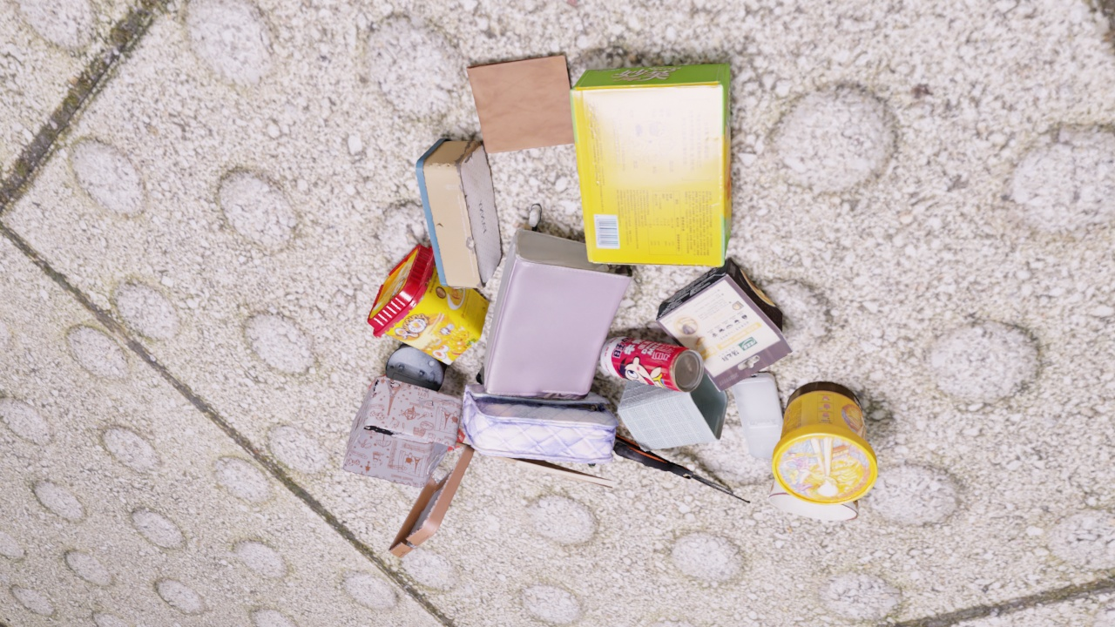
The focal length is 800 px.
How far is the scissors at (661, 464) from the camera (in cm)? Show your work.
Edges: (615, 437), (748, 502)
Real size across the view: about 20.2 cm
Size in pixels = sqrt((748 - 615)^2 + (502 - 437)^2) = 148 px
Depth = focal length * real size / size in pixels = 800 * 20.2 / 148 = 109.2 cm
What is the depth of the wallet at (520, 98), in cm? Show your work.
Edges: (473, 100), (570, 88)
Real size across the view: about 10.9 cm
Size in pixels = sqrt((570 - 473)^2 + (100 - 88)^2) = 98 px
Depth = focal length * real size / size in pixels = 800 * 10.9 / 98 = 89.0 cm
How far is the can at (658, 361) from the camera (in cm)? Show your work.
Edges: (601, 351), (703, 374)
Real size across the view: about 13.0 cm
Size in pixels = sqrt((703 - 601)^2 + (374 - 351)^2) = 105 px
Depth = focal length * real size / size in pixels = 800 * 13.0 / 105 = 99.0 cm
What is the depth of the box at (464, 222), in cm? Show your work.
Edges: (447, 139), (477, 287)
Real size across the view: about 18.1 cm
Size in pixels = sqrt((477 - 447)^2 + (287 - 139)^2) = 151 px
Depth = focal length * real size / size in pixels = 800 * 18.1 / 151 = 95.9 cm
